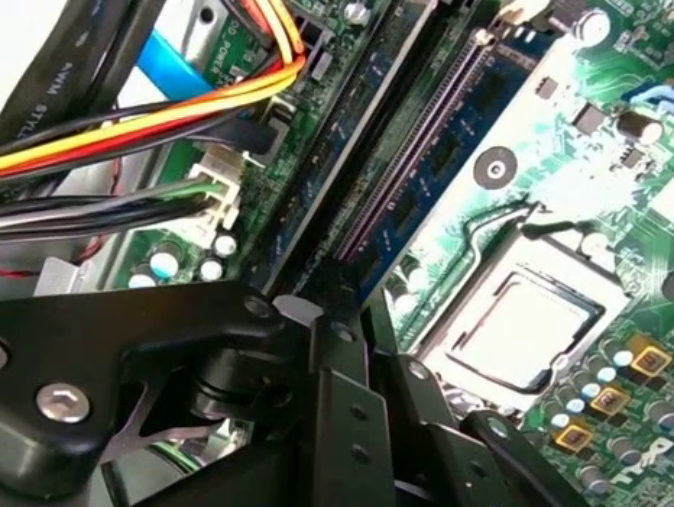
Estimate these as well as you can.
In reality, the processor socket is 54 mm wide.
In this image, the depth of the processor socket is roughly 173 mm.
